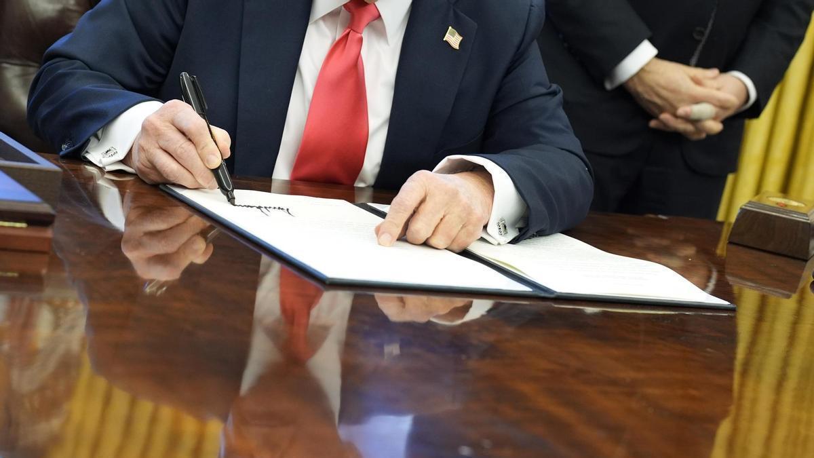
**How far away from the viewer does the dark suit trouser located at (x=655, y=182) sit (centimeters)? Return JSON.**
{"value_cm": 236.1}

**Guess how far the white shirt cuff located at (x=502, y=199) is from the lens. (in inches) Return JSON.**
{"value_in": 56.1}

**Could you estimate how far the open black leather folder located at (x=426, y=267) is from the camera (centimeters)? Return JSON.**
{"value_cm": 121.2}

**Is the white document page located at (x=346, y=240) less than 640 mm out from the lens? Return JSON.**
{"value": false}

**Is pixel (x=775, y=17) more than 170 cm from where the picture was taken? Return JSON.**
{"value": true}

